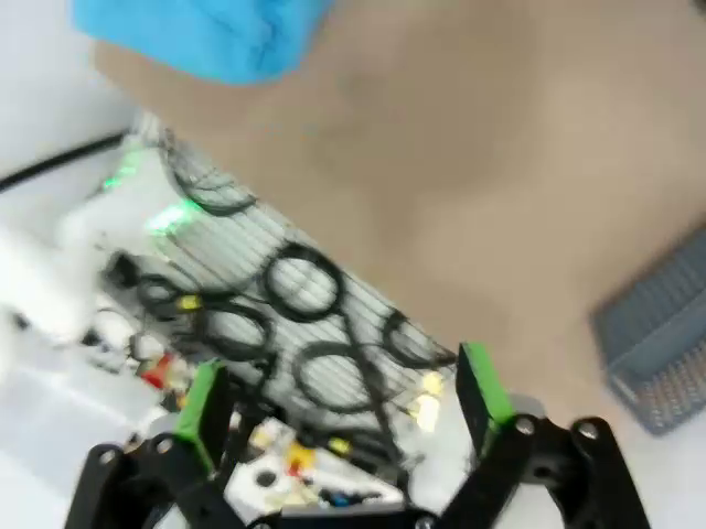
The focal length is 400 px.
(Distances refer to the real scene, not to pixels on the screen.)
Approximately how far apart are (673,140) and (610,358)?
0.932ft

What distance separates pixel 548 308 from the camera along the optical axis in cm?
52.4

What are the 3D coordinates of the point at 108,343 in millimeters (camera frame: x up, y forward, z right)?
(-191, 943, -665)

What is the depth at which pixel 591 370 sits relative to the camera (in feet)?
1.837

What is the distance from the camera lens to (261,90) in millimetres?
468

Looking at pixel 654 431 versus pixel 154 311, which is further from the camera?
pixel 154 311

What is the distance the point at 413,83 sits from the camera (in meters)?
0.421

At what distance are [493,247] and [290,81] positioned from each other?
33.4cm

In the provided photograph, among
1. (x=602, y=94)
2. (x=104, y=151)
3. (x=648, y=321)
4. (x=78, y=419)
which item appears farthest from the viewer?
(x=104, y=151)

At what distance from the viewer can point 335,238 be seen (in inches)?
21.77

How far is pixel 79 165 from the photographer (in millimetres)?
1173

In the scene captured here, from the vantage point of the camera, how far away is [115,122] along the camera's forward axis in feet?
3.904

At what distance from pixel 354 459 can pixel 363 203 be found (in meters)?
0.767

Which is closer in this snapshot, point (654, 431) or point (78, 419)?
point (654, 431)

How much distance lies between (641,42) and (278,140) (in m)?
0.473

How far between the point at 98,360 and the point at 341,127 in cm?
87.9

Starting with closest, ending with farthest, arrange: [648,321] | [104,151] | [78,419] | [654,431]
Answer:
[648,321] < [654,431] < [78,419] < [104,151]

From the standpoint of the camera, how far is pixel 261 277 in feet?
2.572

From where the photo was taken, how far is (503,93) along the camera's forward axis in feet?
1.309

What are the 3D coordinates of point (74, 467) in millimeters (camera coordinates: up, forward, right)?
(-442, 674, -631)

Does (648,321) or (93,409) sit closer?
(648,321)

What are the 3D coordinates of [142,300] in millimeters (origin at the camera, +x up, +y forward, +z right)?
(-67, 909, -525)

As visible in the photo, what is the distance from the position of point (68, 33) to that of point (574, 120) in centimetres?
97.6
